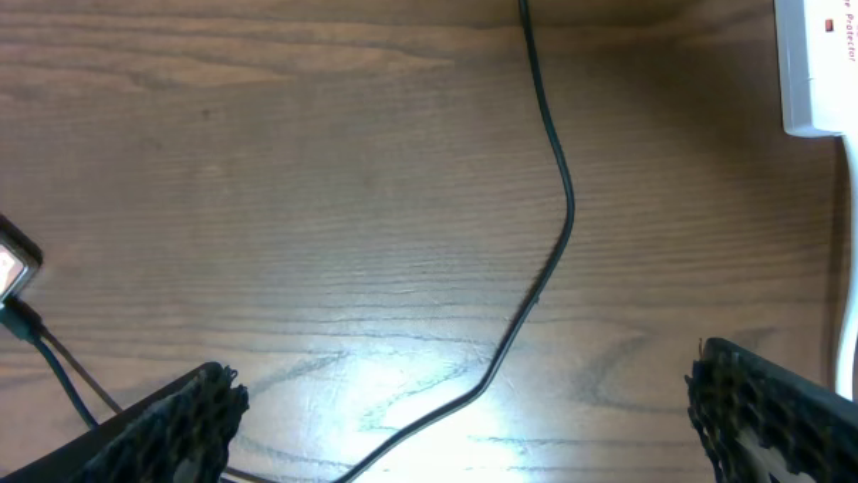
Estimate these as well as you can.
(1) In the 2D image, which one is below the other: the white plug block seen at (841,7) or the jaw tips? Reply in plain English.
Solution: In the 2D image, the jaw tips are below the white plug block seen at (841,7).
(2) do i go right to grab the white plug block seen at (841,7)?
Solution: yes
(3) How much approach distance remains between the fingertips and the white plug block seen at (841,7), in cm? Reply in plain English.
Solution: The forward distance from the fingertips along the approach axis to the white plug block seen at (841,7) is 21.2 cm.
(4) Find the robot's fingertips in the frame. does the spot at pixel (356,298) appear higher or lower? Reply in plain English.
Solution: The spot at pixel (356,298) is higher in the frame.
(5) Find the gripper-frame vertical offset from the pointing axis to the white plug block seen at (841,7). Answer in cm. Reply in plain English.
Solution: The TCP, moving up or down in the gripper's frame to center on the white plug block seen at (841,7), needs to go 7.6 cm up.
